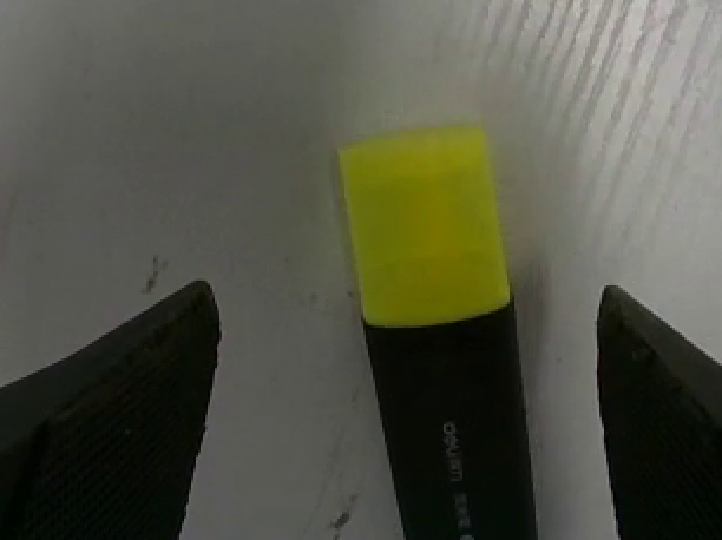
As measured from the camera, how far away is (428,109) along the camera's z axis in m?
0.167

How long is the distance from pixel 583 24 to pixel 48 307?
113mm

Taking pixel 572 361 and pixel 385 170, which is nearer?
pixel 385 170

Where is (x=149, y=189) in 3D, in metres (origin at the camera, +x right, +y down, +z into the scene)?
(-0.039, -0.015, 0.174)

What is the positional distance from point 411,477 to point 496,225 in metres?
0.051

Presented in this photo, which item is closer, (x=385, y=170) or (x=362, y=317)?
(x=385, y=170)

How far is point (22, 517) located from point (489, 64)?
0.111 m

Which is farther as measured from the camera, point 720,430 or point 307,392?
point 307,392

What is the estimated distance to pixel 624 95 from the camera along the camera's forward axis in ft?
0.537

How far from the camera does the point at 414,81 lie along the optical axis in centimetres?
16.5

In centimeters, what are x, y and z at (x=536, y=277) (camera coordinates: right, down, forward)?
(3.4, 0.1, 17.5)

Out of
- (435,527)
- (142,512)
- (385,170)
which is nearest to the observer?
(142,512)

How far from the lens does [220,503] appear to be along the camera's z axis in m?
0.192

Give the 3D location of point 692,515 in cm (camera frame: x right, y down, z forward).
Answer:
(3.3, 2.5, 9.2)

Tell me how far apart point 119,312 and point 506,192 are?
7.7 cm

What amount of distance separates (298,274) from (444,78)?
0.046 metres

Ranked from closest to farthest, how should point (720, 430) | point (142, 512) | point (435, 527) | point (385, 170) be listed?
point (720, 430) → point (142, 512) → point (385, 170) → point (435, 527)

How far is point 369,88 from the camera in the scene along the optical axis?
16.6 cm

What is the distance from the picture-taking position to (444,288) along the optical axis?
161 millimetres

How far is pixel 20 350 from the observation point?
185mm

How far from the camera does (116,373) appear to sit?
0.109m

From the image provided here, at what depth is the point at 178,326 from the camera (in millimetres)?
132
